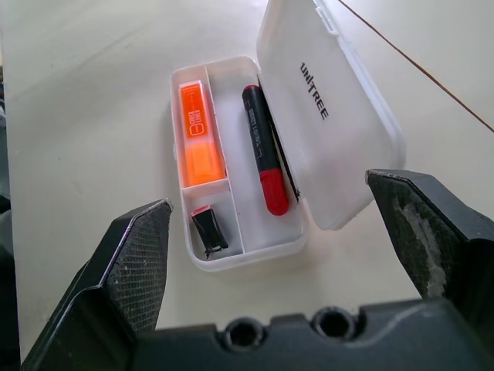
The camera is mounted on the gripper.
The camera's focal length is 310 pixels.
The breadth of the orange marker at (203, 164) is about 2.4 cm.
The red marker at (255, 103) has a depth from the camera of 26.1 cm.
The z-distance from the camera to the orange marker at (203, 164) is 23.6 cm.
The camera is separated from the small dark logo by 21.5 cm.
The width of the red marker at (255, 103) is 1.7 cm.
